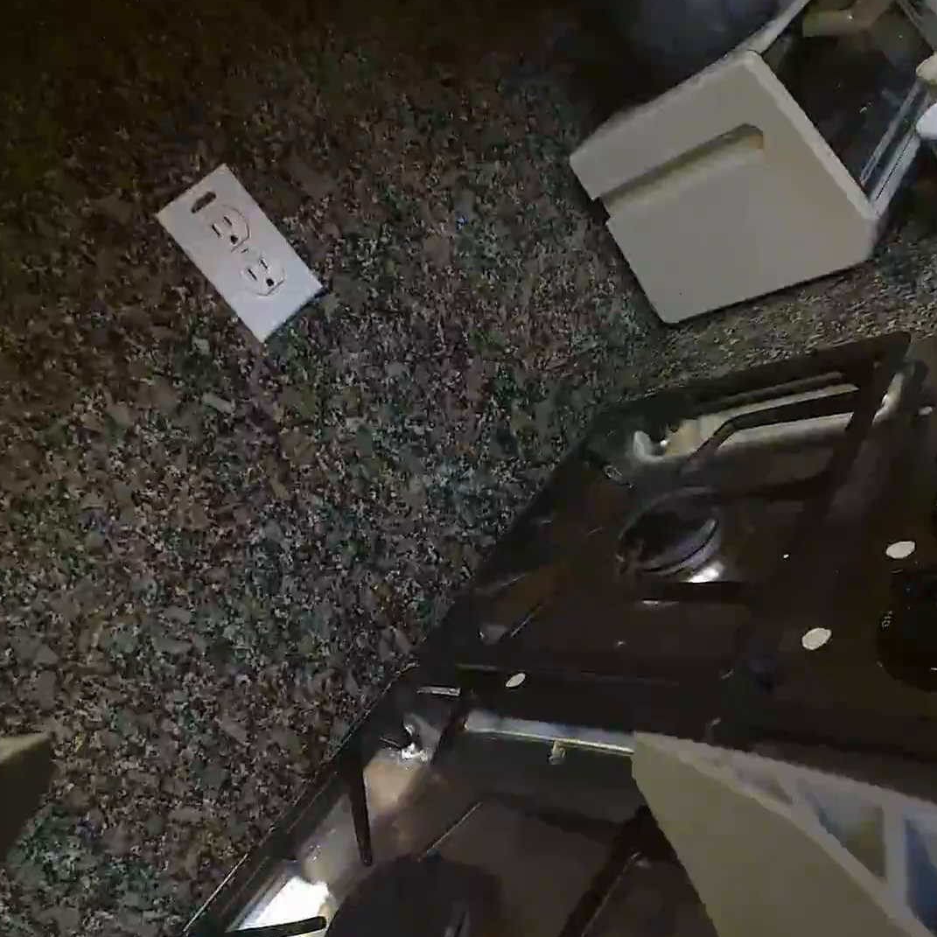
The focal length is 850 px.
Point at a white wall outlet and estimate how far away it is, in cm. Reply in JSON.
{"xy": [239, 248], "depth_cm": 59.3}
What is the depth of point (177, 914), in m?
0.541
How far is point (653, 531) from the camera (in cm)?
51.5
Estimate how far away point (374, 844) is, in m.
0.446
